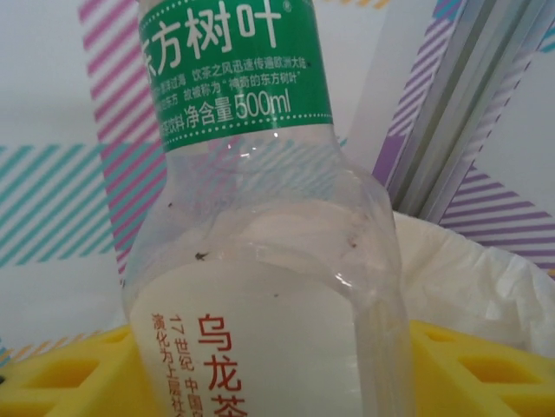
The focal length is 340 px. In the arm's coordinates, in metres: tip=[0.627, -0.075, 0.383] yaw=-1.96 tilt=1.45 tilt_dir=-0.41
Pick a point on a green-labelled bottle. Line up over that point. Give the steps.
Green-labelled bottle: at (252, 218)
Spot straight below the gripper: (278, 338)
Error right in the image: about -0.012 m
Error up in the image: about -0.003 m
Image right, in the arm's axes = (cos(yaw), sin(yaw)) = (cos(-1.96), sin(-1.96)) = (-0.379, -0.925)
Image up, in the arm's axes = (-sin(yaw), cos(yaw)) = (0.925, -0.379)
Move = error right * image right + error up * image up = -0.012 * (-0.379, -0.925) + (-0.003) * (0.925, -0.379) = (0.002, 0.012) m
New position = tip + move = (0.627, -0.075) + (0.002, 0.012) = (0.629, -0.063) m
Length of the move = sqrt(0.002^2 + 0.012^2) = 0.012 m
Lined up before moving (within 0.02 m)? 0.012 < 0.02, so yes
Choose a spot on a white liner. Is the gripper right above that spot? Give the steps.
White liner: at (468, 270)
Spot straight below the gripper: (278, 338)
Error right in the image: about 0.148 m
Error up in the image: about 0.119 m
Image right, in the arm's axes = (cos(yaw), sin(yaw)) = (cos(-1.96), sin(-1.96)) = (-0.379, -0.925)
Image up, in the arm's axes = (-sin(yaw), cos(yaw)) = (0.925, -0.379)
Move = error right * image right + error up * image up = 0.148 * (-0.379, -0.925) + 0.119 * (0.925, -0.379) = (0.054, -0.182) m
New position = tip + move = (0.627, -0.075) + (0.054, -0.182) = (0.681, -0.257) m
Length of the move = sqrt(0.054^2 + (-0.182)^2) = 0.190 m
Lined up (within 0.02 m)? 0.190 >= 0.02, so no
